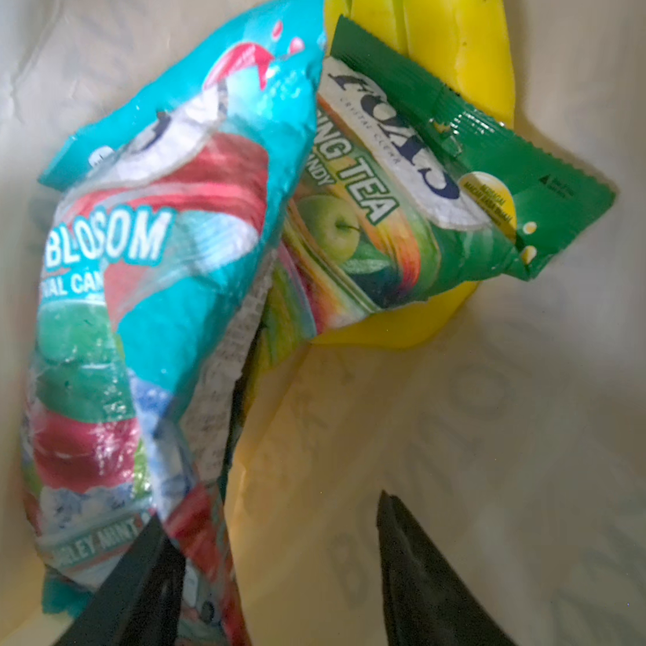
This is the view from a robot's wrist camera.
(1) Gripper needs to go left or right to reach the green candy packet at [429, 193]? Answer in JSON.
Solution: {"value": "right"}
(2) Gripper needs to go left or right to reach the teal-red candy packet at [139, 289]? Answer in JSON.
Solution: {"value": "left"}
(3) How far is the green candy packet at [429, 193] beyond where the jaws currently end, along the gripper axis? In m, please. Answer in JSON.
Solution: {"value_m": 0.070}
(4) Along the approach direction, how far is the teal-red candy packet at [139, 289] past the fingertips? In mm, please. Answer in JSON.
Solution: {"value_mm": 8}
